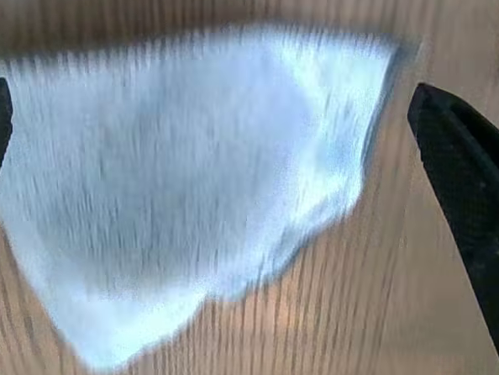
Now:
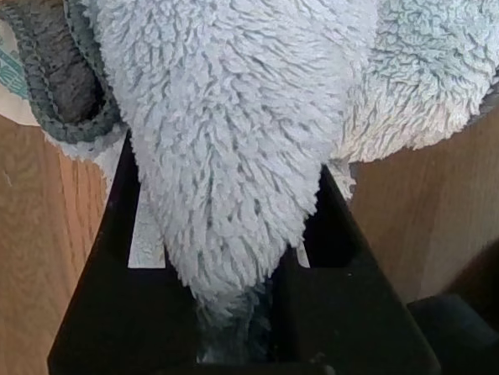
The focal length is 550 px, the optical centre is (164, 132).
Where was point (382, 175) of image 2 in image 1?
out of view
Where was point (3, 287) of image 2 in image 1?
out of view
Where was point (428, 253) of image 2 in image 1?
out of view
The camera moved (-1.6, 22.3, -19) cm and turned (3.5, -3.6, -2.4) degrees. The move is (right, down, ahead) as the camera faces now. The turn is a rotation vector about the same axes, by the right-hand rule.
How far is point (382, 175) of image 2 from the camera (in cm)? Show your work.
In image 1: out of view, so can't triangulate
Depth ≈ 51.2 cm
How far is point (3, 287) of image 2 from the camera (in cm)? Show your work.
In image 1: out of view, so can't triangulate
Depth ≈ 57.8 cm
